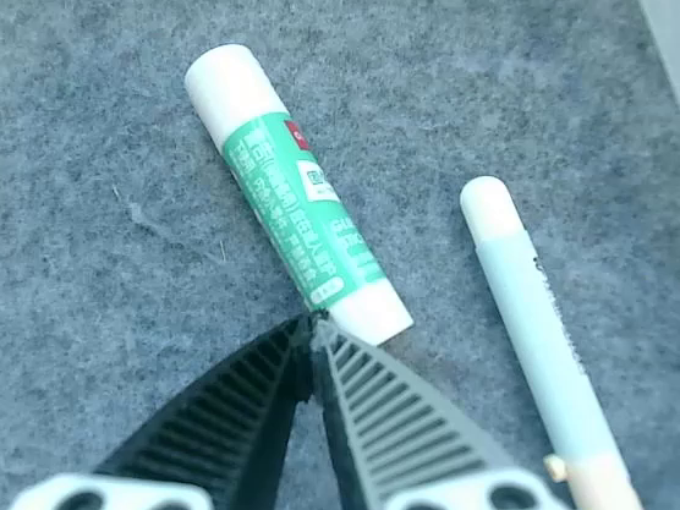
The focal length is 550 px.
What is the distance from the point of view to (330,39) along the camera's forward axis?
0.150m

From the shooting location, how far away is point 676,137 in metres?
0.130

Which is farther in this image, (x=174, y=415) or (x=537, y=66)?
(x=537, y=66)

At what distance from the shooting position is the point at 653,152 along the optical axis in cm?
13.0

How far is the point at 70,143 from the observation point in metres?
0.164

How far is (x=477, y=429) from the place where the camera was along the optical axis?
8.9 centimetres

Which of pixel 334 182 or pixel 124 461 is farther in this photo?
pixel 334 182

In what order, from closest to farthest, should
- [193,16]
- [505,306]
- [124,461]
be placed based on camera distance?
[124,461] → [505,306] → [193,16]

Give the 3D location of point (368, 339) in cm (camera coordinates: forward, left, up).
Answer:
(12.6, -0.7, -1.9)

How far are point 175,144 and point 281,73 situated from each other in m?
0.036

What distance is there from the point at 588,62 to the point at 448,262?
0.059 metres

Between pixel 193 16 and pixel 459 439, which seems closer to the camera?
pixel 459 439

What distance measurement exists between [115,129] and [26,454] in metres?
0.097

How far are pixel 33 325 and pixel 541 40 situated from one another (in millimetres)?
160

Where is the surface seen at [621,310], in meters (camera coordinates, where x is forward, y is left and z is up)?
(0.129, -0.065, -0.013)

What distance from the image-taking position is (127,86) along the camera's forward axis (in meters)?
0.161

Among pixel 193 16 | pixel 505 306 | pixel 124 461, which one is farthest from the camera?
pixel 193 16

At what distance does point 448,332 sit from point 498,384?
1.7 centimetres

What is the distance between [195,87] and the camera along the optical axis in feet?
0.472

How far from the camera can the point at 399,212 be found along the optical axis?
14.2 centimetres

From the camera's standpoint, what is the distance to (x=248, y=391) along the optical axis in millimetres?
103

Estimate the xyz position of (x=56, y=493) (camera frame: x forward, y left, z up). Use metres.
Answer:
(0.072, 0.037, -0.031)

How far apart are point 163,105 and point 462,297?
0.100 m
